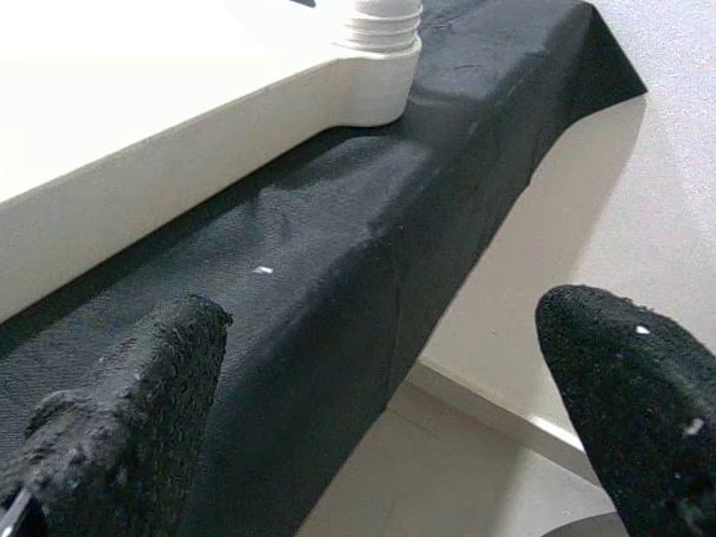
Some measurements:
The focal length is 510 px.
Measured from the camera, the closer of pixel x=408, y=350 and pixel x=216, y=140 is pixel x=216, y=140.
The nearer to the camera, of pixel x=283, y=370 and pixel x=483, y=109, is pixel x=283, y=370.
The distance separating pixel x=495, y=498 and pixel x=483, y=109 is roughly 78.0 cm.
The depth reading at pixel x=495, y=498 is 86.3 cm.
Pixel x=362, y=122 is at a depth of 24.0 cm.
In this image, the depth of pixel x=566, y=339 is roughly 9.1 cm.
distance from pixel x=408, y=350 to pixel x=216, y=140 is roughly 13.9 cm
